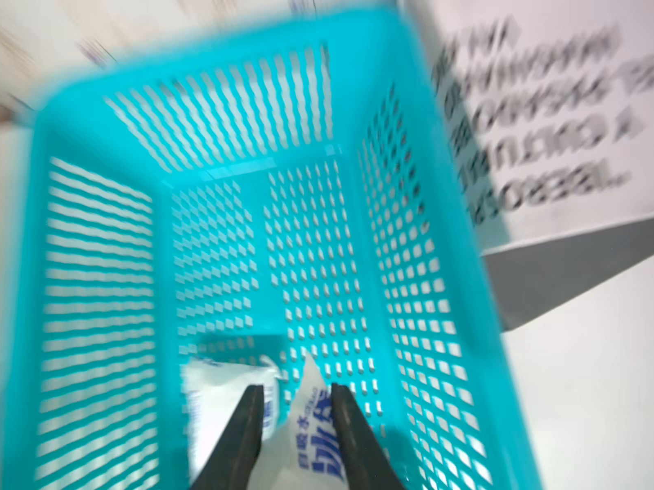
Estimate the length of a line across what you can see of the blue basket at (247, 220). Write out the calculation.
True size ≈ 26.9 cm
Edges: (21, 249), (476, 249)
Size in pixels = 476 − 21 = 455 px
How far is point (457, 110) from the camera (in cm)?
18.7
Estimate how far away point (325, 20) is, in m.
0.180
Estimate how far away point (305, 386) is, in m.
0.088
